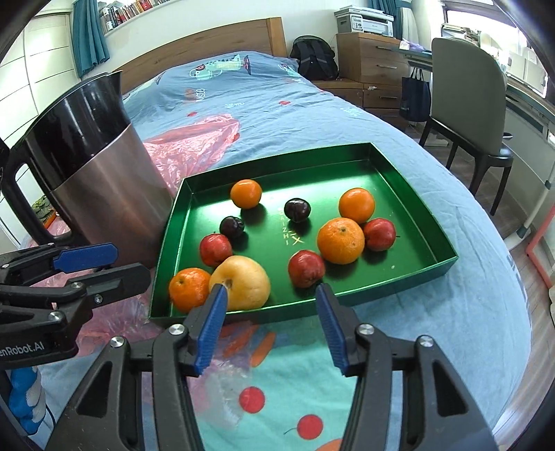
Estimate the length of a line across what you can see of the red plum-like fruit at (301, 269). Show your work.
True size ≈ 3.3 cm
Edge pixels: (289, 276), (322, 259)
Size in pixels = √((322 − 289)² + (276 − 259)²) = 37 px
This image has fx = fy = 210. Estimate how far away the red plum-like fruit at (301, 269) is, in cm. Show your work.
Distance from the camera = focal length × true size / size in pixels = 210 × 3.3 / 37 = 18.7 cm
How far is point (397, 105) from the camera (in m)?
1.272
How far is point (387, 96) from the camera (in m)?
1.230
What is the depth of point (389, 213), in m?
0.228
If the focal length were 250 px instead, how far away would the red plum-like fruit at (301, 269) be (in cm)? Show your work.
Distance from the camera = focal length × true size / size in pixels = 250 × 3.3 / 37 = 22.3 cm
